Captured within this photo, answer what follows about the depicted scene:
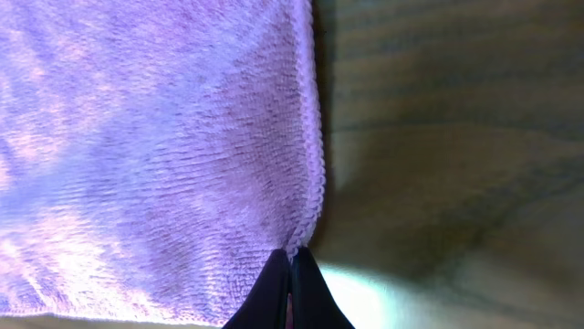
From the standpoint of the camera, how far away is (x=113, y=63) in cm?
10.7

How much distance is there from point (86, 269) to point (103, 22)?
10.6 centimetres

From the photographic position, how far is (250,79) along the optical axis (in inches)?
3.59

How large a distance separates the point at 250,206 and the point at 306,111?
0.119 feet

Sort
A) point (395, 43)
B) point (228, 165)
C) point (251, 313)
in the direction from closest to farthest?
point (251, 313) < point (395, 43) < point (228, 165)

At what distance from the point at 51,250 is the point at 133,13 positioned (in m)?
0.117

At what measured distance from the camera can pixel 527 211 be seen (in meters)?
0.076

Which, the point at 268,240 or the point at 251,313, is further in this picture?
the point at 268,240

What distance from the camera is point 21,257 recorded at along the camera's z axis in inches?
5.84

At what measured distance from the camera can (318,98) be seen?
8.7cm

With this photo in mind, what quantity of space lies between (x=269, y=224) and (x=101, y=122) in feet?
0.253

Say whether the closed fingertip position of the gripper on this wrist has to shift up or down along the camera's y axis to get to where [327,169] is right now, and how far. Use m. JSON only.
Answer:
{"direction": "up", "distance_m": 0.033}

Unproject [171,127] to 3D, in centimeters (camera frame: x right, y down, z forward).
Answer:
(-4.1, -1.2, 10.4)

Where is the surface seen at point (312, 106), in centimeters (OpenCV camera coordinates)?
(0.7, -1.7, 8.8)

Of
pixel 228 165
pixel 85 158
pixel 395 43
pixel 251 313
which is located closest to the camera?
pixel 251 313

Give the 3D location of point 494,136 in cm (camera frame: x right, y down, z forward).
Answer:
(5.2, -0.7, 7.5)

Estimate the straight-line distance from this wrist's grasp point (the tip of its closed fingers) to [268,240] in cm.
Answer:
1.2

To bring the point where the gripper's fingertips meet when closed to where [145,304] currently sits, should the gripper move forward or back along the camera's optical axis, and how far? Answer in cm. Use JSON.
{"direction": "forward", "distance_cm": 3.2}

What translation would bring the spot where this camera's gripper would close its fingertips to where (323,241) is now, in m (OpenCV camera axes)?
(0.011, -0.009, 0.002)

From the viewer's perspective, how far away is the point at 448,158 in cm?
7.9

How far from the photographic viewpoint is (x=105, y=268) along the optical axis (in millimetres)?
130

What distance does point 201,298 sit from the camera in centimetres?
11.5

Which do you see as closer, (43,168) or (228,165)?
(228,165)

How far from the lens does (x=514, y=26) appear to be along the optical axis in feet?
0.224

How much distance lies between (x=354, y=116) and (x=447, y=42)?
0.029 meters

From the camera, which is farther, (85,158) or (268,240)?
(85,158)

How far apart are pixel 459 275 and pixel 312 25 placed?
0.083 m
